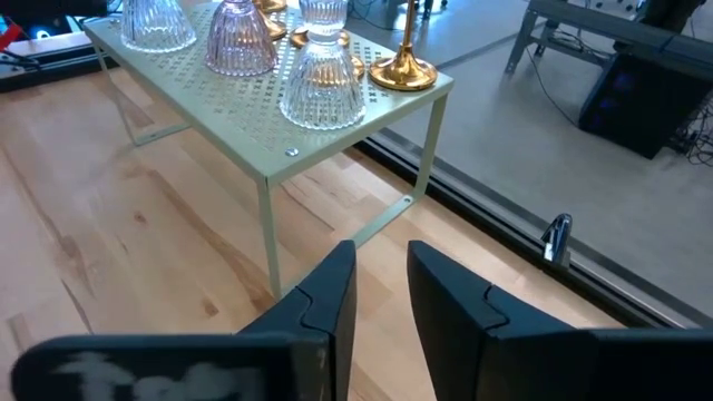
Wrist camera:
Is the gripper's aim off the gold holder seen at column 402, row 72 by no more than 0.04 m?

no

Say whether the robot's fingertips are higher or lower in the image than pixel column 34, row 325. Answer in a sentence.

In the image, the robot's fingertips appear higher than pixel column 34, row 325.

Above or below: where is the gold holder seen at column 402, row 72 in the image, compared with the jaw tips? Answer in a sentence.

The gold holder seen at column 402, row 72 appears above the jaw tips in the image.

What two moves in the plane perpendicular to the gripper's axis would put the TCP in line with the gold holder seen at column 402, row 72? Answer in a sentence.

In gripper coordinates, pointing the fingers straight at the gold holder seen at column 402, row 72 calls for a shift of 0.033 m to the right and 0.047 m up.

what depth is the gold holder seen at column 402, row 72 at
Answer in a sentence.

The depth of the gold holder seen at column 402, row 72 is 0.333 m.

